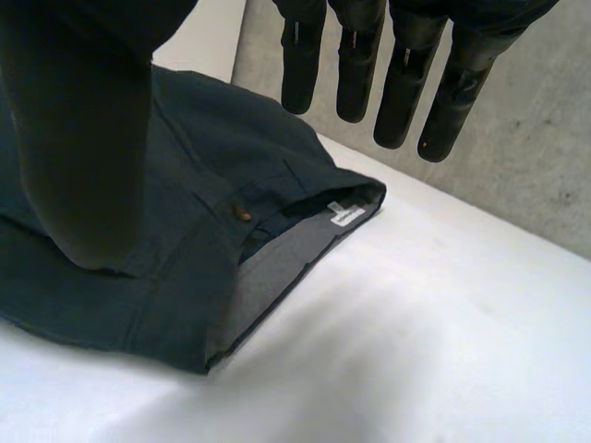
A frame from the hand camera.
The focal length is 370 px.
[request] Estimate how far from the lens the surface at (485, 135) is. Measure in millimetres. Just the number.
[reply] 622
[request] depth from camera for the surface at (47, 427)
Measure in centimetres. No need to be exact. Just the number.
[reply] 16
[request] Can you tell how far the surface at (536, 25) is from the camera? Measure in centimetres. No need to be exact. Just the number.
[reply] 55
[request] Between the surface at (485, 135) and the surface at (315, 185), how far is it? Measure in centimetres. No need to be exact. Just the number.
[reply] 41
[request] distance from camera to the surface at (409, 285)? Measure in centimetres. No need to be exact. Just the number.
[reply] 33
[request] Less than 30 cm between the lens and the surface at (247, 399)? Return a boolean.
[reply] true
